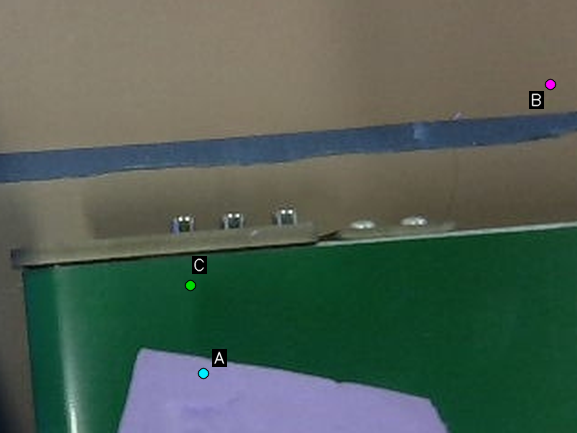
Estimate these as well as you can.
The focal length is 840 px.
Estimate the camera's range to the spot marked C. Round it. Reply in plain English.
Roughly 0.22 m.
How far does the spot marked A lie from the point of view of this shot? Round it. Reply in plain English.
That's 0.16 m.
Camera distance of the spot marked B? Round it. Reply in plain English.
It's 0.32 m away.
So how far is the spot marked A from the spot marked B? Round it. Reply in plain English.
I get 0.21 m.
